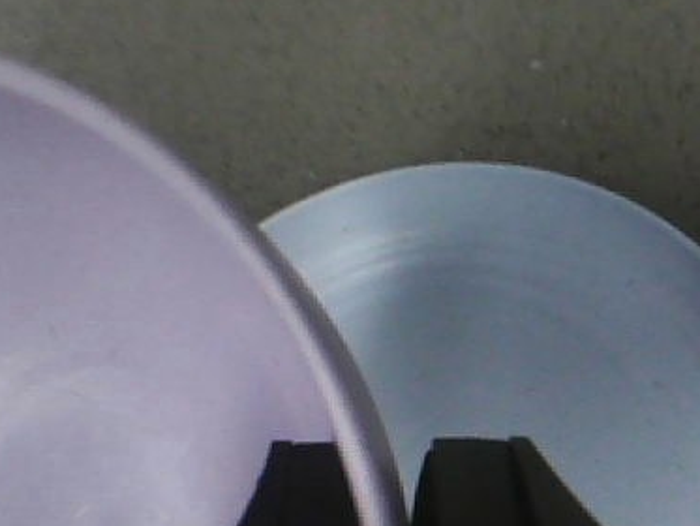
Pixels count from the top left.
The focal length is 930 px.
**Question:** So how far is the spot at pixel 316,453 from the spot at pixel 53,201? [millimetres] Answer in JSON.
**Answer:** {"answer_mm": 58}

**Question:** So how far is the spot at pixel 38,339 from the spot at pixel 468,209? [millimetres] Answer in JSON.
**Answer:** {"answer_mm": 174}

**Question:** So how far is the spot at pixel 601,322 from the spot at pixel 44,340? [millimetres] Answer in JSON.
**Answer:** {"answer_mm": 178}

**Question:** Quick one: depth of the spot at pixel 601,322? [millimetres] Answer in JSON.
**Answer:** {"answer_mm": 280}

**Question:** Need depth of the spot at pixel 44,340 from the camera. [millimetres] Answer in JSON.
**Answer:** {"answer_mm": 155}

